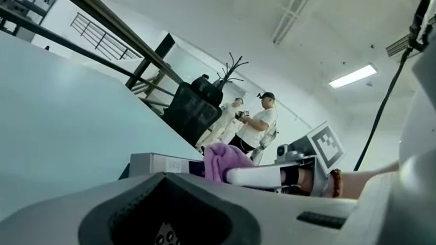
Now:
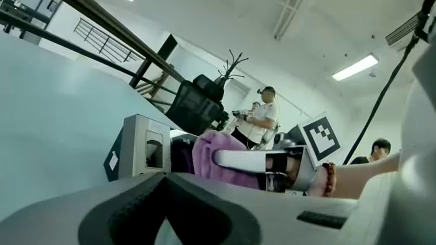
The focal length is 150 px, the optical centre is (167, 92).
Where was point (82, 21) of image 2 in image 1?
[79, 15]
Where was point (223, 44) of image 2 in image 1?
[222, 46]
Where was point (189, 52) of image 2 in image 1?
[186, 52]
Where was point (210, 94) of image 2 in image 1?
[208, 97]
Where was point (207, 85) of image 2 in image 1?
[205, 87]
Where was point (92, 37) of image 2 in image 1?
[88, 32]
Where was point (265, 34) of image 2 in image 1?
[264, 38]
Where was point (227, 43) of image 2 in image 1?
[226, 45]
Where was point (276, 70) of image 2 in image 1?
[273, 75]
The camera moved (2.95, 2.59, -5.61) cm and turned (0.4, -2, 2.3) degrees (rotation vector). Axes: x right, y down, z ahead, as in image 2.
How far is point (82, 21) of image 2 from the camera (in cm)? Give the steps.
Same point in image 1: (79, 15)
Lens distortion: too large to triangulate
Depth by eye ≈ 565.6 cm
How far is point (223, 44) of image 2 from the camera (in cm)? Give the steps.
Same point in image 1: (222, 46)
Lens distortion: small
With the camera's turn undone = (222, 46) rotated by (-0.4, 2, -2.3) degrees = (226, 44)
Disparity in x = 226 - 223 = 3 px, too small to triangulate
Depth by eye ≈ 376.9 cm
